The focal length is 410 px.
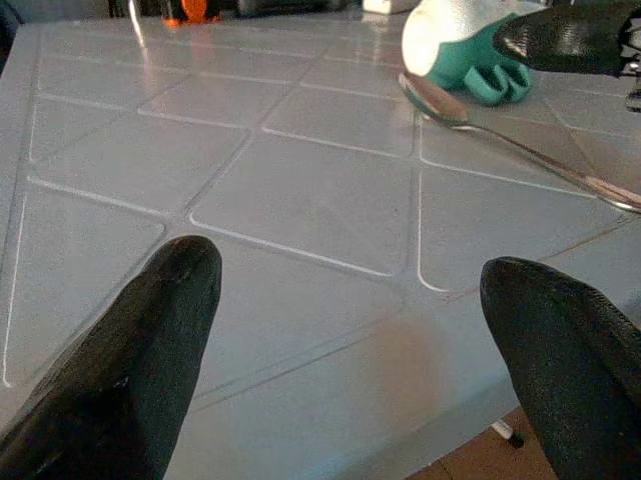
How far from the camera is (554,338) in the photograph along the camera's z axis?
75 millimetres

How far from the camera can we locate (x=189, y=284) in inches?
3.11

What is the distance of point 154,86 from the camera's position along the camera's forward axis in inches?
14.22

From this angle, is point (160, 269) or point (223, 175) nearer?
point (160, 269)

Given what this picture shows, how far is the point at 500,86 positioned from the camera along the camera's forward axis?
0.329 meters

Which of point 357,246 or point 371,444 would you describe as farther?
point 357,246

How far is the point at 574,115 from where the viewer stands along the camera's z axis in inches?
12.65

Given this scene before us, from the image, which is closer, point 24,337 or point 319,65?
point 24,337

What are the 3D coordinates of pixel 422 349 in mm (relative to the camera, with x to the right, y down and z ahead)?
(35, 38, 140)

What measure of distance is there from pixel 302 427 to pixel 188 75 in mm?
367

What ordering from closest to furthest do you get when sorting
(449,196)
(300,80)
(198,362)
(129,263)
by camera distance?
(198,362) → (129,263) → (449,196) → (300,80)

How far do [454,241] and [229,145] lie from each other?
0.157m

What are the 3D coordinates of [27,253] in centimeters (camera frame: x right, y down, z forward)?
(-12.8, 0.6, 17.6)

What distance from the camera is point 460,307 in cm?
15.6

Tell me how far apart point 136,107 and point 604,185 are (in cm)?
32.9

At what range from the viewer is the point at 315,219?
19.9 centimetres

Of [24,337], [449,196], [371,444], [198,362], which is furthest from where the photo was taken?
[449,196]

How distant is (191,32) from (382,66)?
0.297m

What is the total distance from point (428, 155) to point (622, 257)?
4.70 inches

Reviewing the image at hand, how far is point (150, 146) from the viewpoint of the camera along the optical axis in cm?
26.3

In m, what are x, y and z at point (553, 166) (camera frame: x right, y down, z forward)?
(0.142, -0.045, 0.248)

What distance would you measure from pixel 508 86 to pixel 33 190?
1.133 feet

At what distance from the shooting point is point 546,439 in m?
0.076
